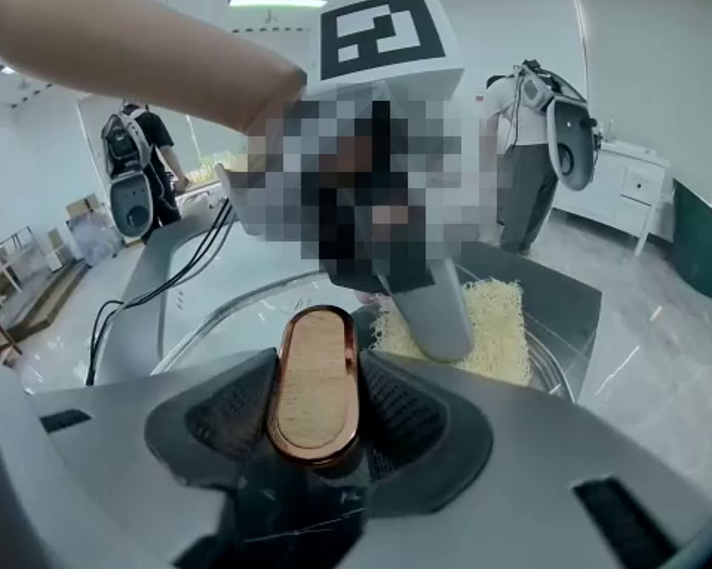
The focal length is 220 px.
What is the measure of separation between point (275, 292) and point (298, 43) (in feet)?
16.32

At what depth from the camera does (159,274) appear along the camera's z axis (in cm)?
30.3

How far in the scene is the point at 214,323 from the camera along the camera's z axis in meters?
0.20

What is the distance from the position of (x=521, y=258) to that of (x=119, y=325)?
53.0 cm

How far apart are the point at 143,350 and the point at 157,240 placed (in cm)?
38.9

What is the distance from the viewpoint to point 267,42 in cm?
229.1

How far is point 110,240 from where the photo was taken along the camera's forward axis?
217.9cm

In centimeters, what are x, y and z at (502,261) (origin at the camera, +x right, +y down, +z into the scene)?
(17.9, -2.3, 25.8)

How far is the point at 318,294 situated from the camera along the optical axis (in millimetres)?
238

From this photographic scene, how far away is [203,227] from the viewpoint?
1.542ft

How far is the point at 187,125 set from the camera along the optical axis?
8.083 ft

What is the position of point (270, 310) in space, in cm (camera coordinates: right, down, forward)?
(-8.6, 2.8, 22.0)

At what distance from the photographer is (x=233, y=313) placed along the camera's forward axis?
216 mm

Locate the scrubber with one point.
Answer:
(497, 328)
